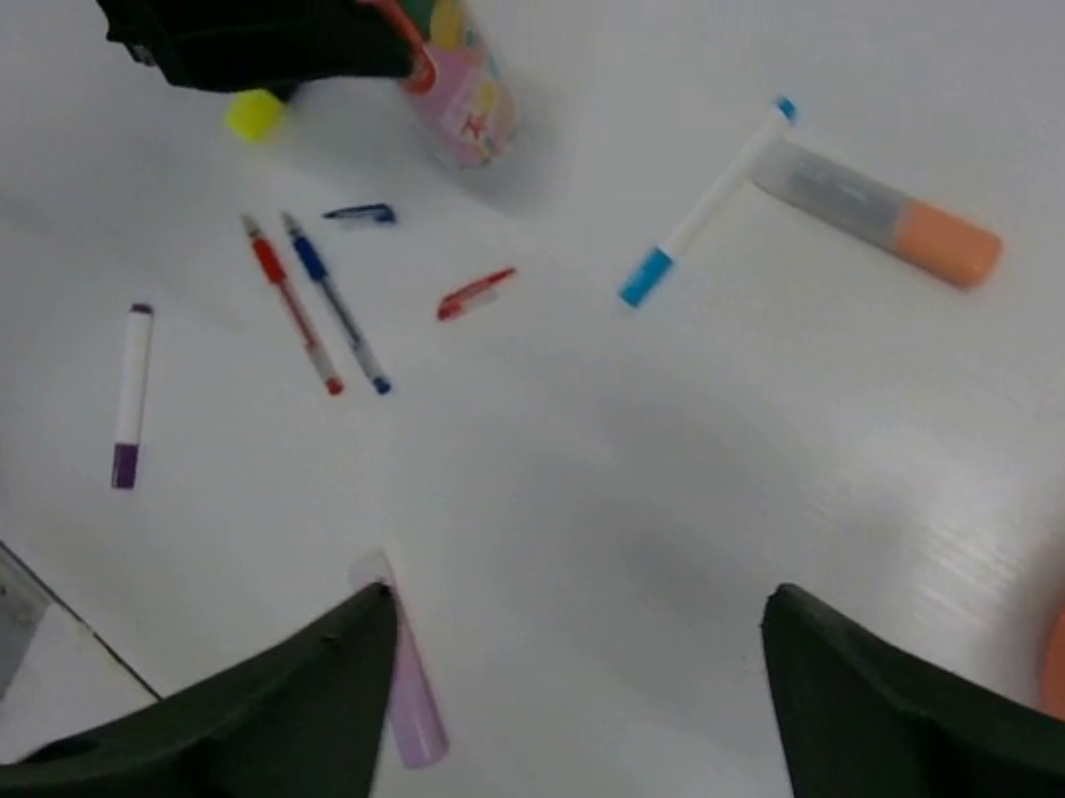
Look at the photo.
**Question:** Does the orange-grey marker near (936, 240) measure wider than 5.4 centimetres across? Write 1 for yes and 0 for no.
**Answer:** 0

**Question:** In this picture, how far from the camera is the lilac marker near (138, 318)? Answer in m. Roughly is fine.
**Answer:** From where the picture was taken, the lilac marker near (138, 318) is about 0.51 metres away.

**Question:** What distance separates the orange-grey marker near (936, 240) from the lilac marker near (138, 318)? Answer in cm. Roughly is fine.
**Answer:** The segment joining the orange-grey marker near (936, 240) and the lilac marker near (138, 318) has a length of 48 centimetres.

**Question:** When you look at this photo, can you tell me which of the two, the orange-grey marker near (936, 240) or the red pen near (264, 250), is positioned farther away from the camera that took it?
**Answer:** Comparing the orange-grey marker near (936, 240) with the red pen near (264, 250), the object at greater depth is the red pen.

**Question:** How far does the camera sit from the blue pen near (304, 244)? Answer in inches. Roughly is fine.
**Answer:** From where the picture was taken, the blue pen near (304, 244) is about 18 inches away.

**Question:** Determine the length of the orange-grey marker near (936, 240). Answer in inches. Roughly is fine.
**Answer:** End to end, the orange-grey marker near (936, 240) spans about 5 inches.

